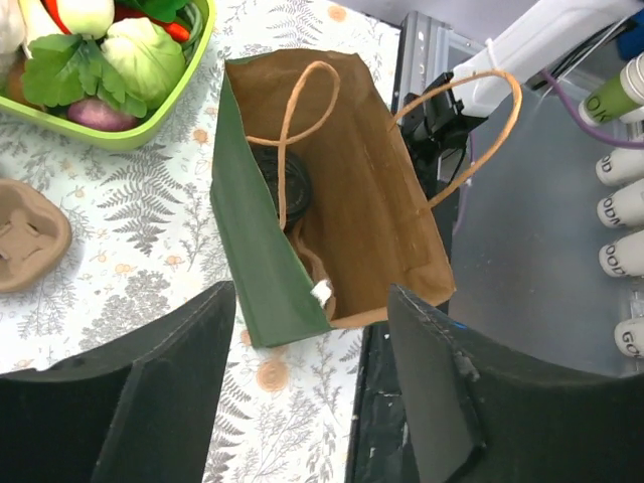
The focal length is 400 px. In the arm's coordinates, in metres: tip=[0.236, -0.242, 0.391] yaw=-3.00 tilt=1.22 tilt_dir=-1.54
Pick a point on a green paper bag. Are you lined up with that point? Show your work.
Green paper bag: pixel (372, 236)
Spot straight below the gripper: (229, 352)
Error right in the image: about 0.114 m
Error up in the image: about 0.100 m
Image right, in the arm's axes = (cos(yaw), sin(yaw)) = (cos(-3.00), sin(-3.00)) = (-0.990, -0.141)
Image up, in the arm's axes = (-sin(yaw), cos(yaw)) = (0.141, -0.990)
Move = error right * image right + error up * image up = 0.114 * (-0.990, -0.141) + 0.100 * (0.141, -0.990) = (-0.099, -0.115) m
New position = tip + move = (0.236, -0.242) + (-0.099, -0.115) = (0.137, -0.357) m
Length of the move = sqrt((-0.099)^2 + (-0.115)^2) = 0.152 m
Lined up (within 0.02 m)? 0.152 >= 0.02, so no
